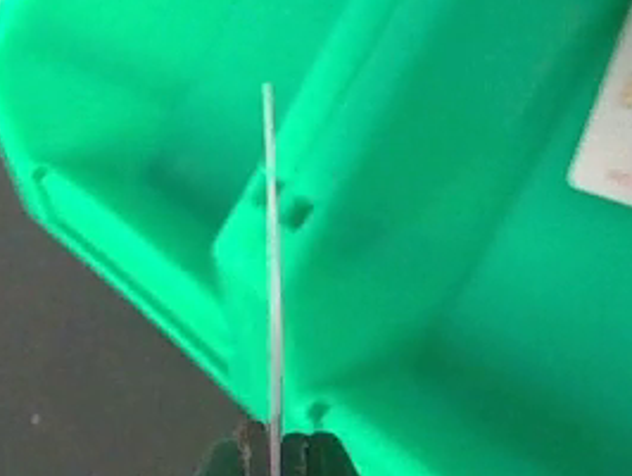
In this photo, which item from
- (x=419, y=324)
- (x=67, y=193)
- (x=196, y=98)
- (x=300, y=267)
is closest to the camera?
(x=300, y=267)

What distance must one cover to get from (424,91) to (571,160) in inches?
2.64

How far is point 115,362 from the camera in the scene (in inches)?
12.21

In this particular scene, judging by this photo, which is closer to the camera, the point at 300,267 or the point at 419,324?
the point at 300,267

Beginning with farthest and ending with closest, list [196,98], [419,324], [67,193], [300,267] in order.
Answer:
[196,98] > [67,193] > [419,324] > [300,267]

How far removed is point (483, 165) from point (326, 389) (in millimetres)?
64

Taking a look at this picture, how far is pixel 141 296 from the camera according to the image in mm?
265

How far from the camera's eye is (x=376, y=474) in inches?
8.29

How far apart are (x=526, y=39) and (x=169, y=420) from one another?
16.2 centimetres

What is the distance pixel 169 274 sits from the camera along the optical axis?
9.80 inches

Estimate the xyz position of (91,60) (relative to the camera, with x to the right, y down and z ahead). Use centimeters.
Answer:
(-6.9, -5.4, 27.6)

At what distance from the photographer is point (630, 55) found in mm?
229

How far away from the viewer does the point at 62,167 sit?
28.1 centimetres

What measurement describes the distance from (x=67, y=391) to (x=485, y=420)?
5.92 inches

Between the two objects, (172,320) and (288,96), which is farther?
(288,96)

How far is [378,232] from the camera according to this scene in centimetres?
20.2

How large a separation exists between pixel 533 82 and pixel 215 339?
10.1 centimetres

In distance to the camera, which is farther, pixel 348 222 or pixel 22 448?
pixel 22 448

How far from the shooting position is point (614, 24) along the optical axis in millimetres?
235

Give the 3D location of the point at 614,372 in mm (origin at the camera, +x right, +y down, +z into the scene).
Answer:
(69, 31, 227)

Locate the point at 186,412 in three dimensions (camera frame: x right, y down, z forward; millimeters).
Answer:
(-41, 54, 291)

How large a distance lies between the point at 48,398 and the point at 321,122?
7.17 inches

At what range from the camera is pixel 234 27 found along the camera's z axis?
0.305 m
